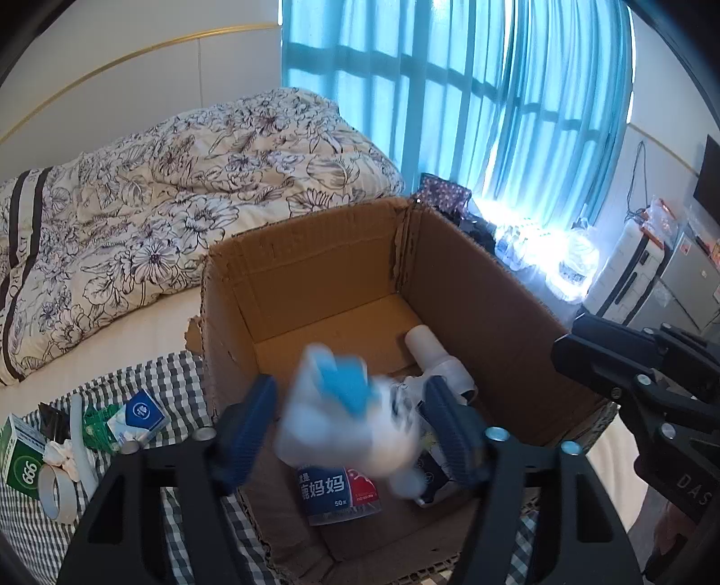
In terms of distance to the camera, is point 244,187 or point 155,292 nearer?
point 155,292

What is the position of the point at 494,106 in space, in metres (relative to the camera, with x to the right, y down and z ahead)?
(1.039, -1.446, 1.381)

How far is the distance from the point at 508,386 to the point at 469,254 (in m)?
0.131

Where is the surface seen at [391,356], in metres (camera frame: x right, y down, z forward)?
(0.049, 0.055, 0.316)

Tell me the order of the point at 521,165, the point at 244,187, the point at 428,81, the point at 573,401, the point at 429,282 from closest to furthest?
the point at 573,401 → the point at 429,282 → the point at 244,187 → the point at 428,81 → the point at 521,165

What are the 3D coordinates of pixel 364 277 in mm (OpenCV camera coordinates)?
(19, -37, 330)

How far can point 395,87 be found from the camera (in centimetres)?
108.9

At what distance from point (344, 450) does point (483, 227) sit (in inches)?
73.19

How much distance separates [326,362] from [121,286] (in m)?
0.429

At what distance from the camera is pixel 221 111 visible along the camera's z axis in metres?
0.520

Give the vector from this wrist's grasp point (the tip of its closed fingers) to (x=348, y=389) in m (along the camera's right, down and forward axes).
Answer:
(0.000, -0.011, -0.049)

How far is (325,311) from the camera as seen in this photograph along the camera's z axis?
1.109ft

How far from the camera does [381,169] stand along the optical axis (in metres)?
0.502

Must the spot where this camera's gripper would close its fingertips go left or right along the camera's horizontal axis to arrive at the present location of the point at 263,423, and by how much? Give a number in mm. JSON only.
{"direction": "left", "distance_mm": 29}

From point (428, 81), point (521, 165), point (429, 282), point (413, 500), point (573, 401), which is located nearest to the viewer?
point (573, 401)

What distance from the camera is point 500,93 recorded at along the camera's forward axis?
4.258 feet

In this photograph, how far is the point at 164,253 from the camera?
0.363m

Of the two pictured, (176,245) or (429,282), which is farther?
(176,245)

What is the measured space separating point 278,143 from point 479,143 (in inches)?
69.39

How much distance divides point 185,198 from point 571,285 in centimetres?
172.4

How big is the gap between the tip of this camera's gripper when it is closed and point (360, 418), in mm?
52

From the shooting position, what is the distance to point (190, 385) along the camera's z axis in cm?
28.4

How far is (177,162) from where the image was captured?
472 mm

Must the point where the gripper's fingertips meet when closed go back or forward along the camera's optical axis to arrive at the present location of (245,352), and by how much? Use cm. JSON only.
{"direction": "forward", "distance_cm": 12.9}

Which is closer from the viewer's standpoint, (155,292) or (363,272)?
(363,272)

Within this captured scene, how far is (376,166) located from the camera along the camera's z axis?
490mm

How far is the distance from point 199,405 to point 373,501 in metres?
0.213
